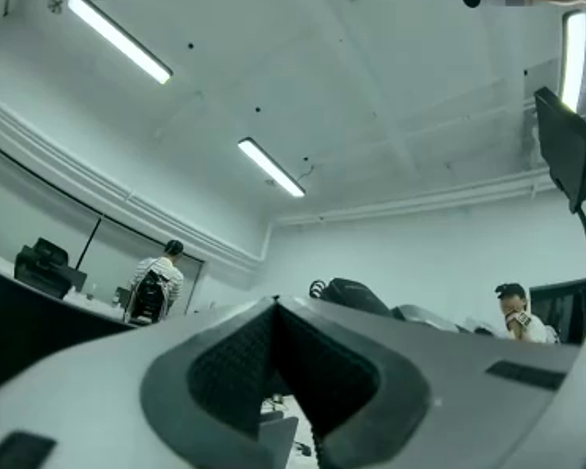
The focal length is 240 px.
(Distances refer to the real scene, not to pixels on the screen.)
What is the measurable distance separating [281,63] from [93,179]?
7.813 feet

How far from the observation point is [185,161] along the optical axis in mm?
3154

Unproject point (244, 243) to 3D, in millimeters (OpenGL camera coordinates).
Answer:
(-810, -171, -3964)

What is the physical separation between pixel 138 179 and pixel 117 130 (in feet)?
2.336

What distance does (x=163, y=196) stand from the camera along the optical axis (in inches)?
115.20

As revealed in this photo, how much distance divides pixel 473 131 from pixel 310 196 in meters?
2.627

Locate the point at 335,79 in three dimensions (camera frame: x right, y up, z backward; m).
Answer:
(0.456, 1.505, -2.021)

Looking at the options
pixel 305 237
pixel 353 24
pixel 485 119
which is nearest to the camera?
pixel 353 24

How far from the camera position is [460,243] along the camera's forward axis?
2.663 meters

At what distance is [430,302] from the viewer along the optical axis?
2670mm

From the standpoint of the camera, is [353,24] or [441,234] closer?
[353,24]

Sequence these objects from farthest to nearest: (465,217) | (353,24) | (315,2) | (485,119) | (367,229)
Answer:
1. (367,229)
2. (465,217)
3. (485,119)
4. (353,24)
5. (315,2)

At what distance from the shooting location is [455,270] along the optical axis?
261.0cm

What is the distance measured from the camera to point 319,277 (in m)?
3.587

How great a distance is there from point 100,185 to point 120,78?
1.402 m

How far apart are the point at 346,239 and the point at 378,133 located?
159.5cm

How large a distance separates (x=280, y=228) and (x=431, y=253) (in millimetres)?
2520

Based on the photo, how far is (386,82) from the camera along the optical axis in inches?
77.95

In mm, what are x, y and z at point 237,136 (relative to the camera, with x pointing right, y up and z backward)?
(-741, 1303, -2943)

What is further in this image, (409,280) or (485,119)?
(409,280)

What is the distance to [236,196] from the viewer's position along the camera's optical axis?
386.1 centimetres

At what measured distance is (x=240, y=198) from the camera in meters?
3.938

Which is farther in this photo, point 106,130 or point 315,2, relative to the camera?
point 106,130
